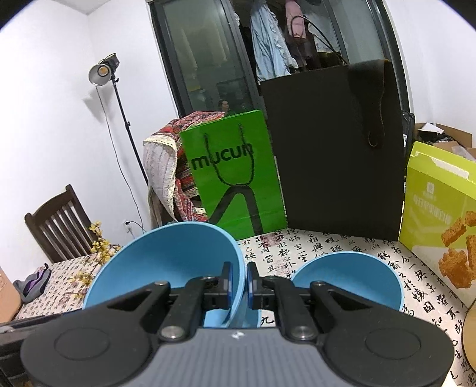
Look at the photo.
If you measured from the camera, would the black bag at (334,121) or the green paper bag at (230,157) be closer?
black bag

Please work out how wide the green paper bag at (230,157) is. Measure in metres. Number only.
0.170

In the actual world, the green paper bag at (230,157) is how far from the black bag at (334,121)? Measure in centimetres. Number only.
21.5

